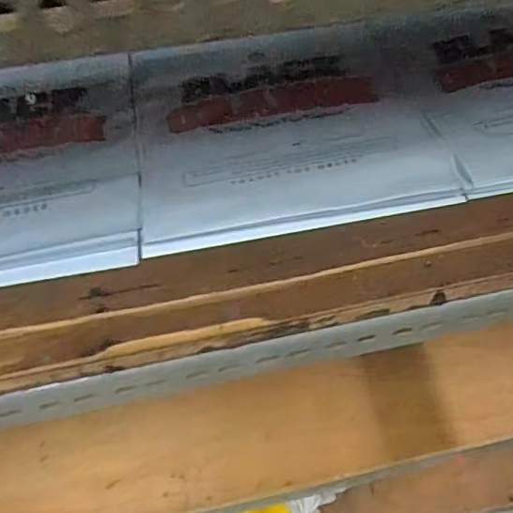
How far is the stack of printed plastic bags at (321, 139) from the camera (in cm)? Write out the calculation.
Opposite edges: (140, 231), (463, 177)
Real span ≈ 30.0 cm
Span in the image = sqrt((463 - 140)^2 + (231 - 177)^2) = 327 px
Focal length ≈ 550 px
Depth = focal length * real span / span in the image = 550 * 30.0 / 327 = 50.5 cm
